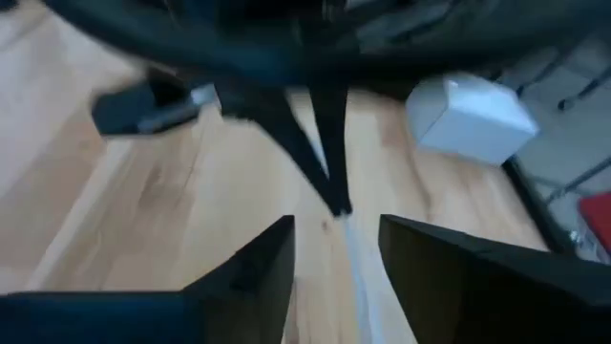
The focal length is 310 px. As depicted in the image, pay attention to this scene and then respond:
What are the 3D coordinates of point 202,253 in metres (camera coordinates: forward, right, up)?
(0.254, -0.086, -0.066)

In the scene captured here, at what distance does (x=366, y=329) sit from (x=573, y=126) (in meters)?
3.65

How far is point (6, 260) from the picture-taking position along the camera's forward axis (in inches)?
8.16

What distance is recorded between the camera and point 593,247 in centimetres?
108.5

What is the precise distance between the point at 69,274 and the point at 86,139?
0.13m

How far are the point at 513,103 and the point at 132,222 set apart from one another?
537 millimetres

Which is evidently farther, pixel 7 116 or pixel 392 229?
pixel 7 116

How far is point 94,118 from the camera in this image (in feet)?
0.46

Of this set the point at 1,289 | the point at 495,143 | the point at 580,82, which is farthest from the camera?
the point at 580,82

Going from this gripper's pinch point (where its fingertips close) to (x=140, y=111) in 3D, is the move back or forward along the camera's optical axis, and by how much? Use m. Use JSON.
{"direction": "forward", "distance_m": 0.032}

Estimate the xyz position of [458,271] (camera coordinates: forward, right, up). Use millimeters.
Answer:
(65, 32, -21)

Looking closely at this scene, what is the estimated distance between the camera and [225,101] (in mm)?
139

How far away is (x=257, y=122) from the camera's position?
0.469 feet

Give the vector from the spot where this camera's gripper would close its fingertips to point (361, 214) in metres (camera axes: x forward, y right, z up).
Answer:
(0.229, 0.049, -0.026)

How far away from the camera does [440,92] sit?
1.430 ft

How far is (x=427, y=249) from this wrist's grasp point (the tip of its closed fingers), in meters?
0.04

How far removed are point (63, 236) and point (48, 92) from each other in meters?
0.17

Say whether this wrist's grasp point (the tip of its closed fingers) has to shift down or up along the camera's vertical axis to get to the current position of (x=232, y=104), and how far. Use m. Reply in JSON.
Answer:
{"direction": "up", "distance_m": 0.049}

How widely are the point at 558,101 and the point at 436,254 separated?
4067 millimetres

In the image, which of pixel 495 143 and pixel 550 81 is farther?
pixel 550 81

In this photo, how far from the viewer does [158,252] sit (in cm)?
24.3

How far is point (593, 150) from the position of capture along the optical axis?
8.780ft

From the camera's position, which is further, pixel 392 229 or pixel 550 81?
pixel 550 81

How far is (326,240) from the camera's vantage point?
302 mm

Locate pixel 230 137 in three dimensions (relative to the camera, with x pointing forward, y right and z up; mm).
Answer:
(348, -86, 41)

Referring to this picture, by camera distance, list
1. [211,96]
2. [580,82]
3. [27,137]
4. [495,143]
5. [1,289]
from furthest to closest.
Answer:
[580,82], [495,143], [27,137], [1,289], [211,96]

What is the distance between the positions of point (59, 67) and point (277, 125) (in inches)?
12.88
